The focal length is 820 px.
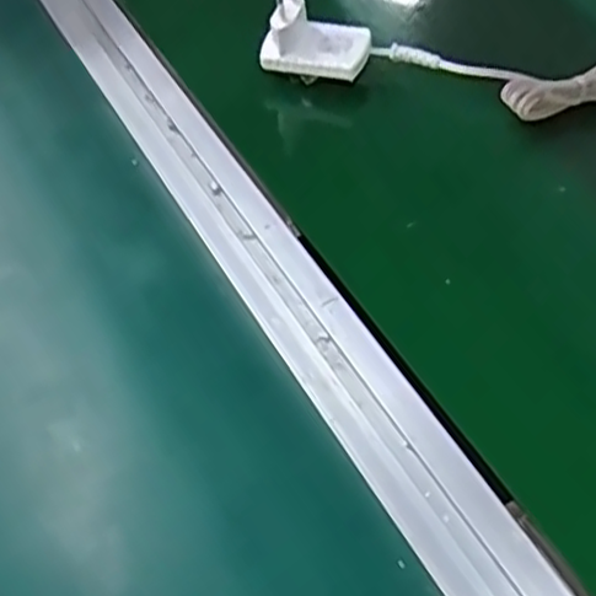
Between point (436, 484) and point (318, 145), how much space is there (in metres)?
0.27

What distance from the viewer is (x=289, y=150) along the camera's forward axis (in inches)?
20.93

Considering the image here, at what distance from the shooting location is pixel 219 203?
44.0 cm

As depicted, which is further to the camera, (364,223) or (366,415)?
(364,223)

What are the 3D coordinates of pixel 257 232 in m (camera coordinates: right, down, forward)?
(-0.021, -0.033, 0.421)

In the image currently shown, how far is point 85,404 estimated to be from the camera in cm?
36.5

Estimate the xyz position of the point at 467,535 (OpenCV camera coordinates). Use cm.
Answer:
(6.5, 9.1, 30.8)

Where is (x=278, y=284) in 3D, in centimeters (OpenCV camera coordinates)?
(-0.9, -0.6, 39.8)

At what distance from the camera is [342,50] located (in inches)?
19.08

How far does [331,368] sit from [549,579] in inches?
5.01

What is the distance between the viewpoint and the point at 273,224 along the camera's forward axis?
0.42m

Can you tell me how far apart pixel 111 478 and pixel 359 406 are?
0.353 feet

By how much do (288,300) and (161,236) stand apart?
0.07 metres

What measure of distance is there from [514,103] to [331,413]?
0.22 metres

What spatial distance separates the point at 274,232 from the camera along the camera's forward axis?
1.371 feet

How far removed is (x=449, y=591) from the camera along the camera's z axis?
292 millimetres

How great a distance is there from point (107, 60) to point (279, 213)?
0.529 ft

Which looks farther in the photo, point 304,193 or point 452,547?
point 304,193

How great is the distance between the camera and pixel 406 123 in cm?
49.9

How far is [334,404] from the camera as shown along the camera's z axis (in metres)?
0.35

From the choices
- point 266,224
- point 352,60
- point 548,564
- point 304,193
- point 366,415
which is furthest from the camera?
point 304,193

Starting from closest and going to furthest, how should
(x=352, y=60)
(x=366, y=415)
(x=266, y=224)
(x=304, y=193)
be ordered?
(x=366, y=415) < (x=266, y=224) < (x=352, y=60) < (x=304, y=193)

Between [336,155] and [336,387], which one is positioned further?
[336,155]
